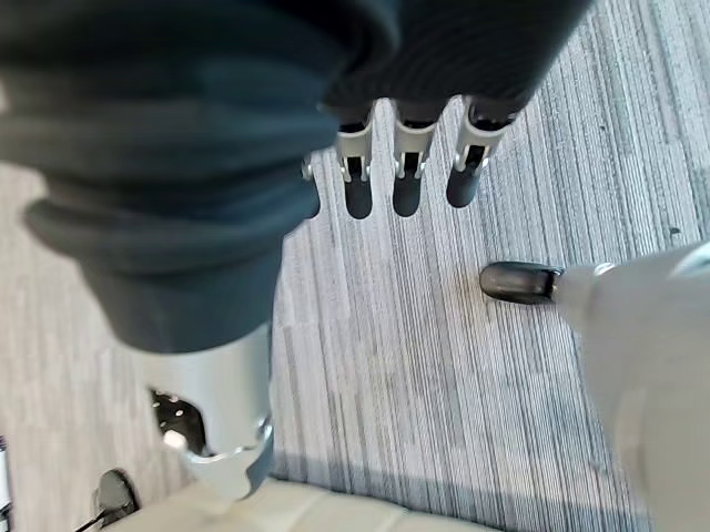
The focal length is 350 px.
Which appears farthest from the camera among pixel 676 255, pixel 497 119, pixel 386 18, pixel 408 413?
pixel 408 413

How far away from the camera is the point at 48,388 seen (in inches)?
66.75

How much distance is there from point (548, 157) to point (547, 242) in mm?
137

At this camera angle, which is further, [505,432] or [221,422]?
[505,432]

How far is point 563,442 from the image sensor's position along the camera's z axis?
557 mm

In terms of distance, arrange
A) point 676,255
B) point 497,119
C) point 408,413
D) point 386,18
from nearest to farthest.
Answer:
point 386,18 < point 497,119 < point 676,255 < point 408,413

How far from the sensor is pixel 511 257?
584mm

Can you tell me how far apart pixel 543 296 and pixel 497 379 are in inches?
6.33

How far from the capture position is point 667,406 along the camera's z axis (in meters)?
0.161

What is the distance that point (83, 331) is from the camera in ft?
4.763

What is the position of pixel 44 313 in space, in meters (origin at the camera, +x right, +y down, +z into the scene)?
(-1.413, 0.146, 1.690)

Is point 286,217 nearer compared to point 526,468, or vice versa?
point 286,217

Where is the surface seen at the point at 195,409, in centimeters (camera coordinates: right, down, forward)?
(-2.6, 2.3, 6.4)

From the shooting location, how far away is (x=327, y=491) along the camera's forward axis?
736mm

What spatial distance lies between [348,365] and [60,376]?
1.590 meters

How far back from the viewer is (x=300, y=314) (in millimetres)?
769

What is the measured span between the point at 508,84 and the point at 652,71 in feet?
2.147

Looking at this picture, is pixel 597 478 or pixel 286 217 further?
pixel 597 478

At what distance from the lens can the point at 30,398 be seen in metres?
1.829

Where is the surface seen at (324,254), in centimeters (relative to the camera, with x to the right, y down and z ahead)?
(-2.9, -6.0, 73.2)

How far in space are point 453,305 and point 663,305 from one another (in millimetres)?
437

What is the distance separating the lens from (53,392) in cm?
165.2

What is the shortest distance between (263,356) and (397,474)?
2.329ft
